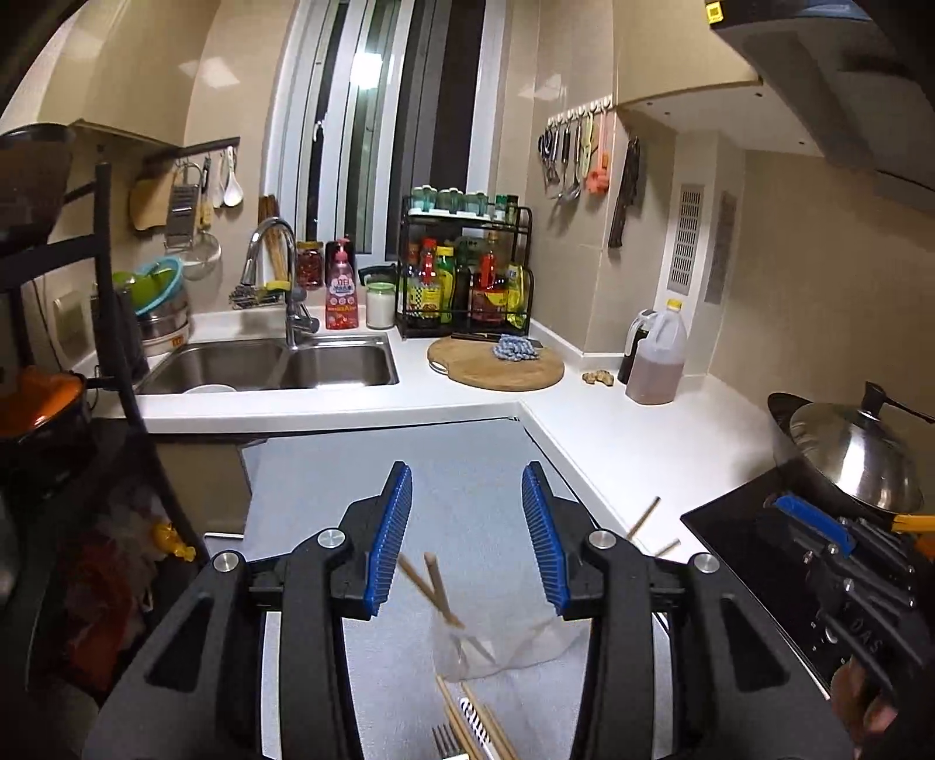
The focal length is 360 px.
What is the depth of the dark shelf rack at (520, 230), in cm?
111.8
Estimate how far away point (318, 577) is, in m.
0.062
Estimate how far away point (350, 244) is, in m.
1.039
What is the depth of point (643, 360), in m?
0.754
